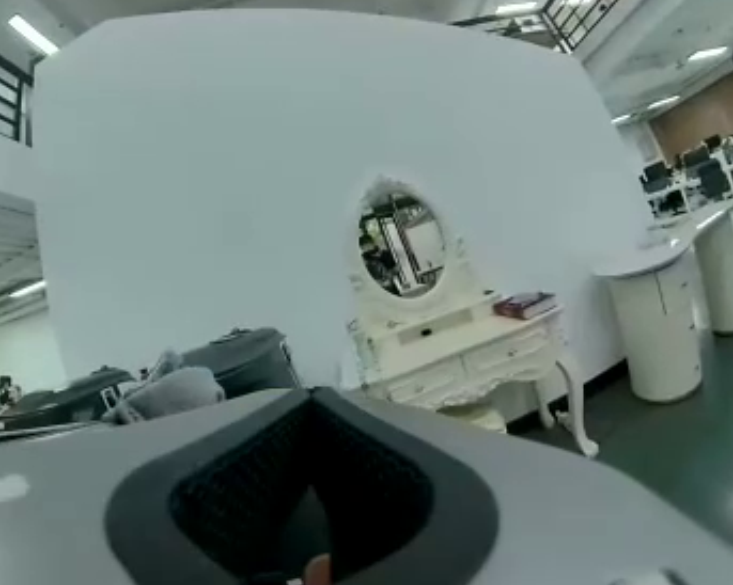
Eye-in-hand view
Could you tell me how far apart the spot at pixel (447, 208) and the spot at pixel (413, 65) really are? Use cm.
88.8 cm.

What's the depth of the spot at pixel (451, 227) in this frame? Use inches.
65.6 in.

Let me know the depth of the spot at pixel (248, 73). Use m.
1.514 m.

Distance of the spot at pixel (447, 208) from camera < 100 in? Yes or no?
Yes.

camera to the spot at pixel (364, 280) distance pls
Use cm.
163.2 cm.

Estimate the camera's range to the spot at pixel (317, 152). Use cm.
157.6 cm.

